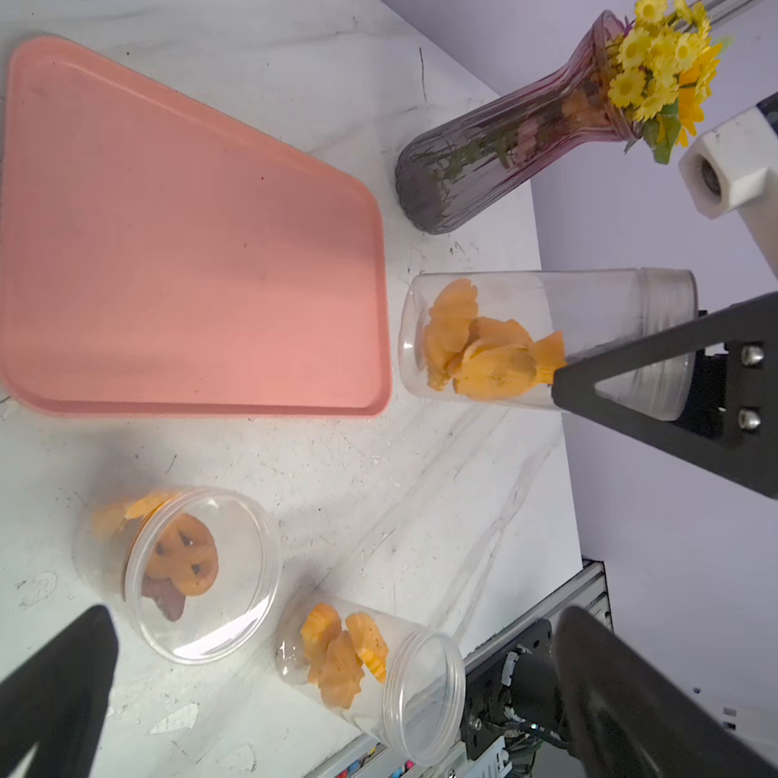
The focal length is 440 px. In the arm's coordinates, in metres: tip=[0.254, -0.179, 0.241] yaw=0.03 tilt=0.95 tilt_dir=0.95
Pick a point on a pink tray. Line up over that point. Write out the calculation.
Pink tray: pixel (193, 255)
Going straight down, the gripper lands at: (167, 570)
Offset right in the picture ≈ 0.039 m
Offset up in the picture ≈ 0.187 m
Picture right, in the arm's axes = (cos(yaw), sin(yaw)) = (cos(0.03), sin(0.03)) = (1.000, 0.030)
Picture up, in the arm's axes = (-sin(yaw), cos(yaw)) = (-0.030, 1.000)
Move = offset right × picture right + offset up × picture up = 0.039 × (1.000, 0.030) + 0.187 × (-0.030, 1.000) = (0.033, 0.188) m
New position = tip + move = (0.254, -0.179) + (0.033, 0.188) = (0.287, 0.009) m
Distance to move = √(0.033² + 0.188²) = 0.191 m
Lined up to begin with (within 0.02 m)? 0.191 ≥ 0.02, so no
